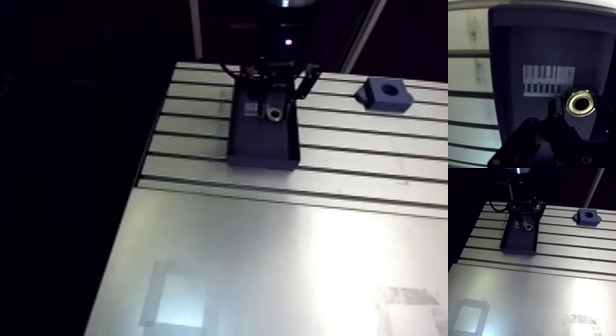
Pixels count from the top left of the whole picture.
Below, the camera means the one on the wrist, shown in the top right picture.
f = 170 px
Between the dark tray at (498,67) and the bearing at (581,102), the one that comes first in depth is the dark tray.
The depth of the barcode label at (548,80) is 0.172 metres.
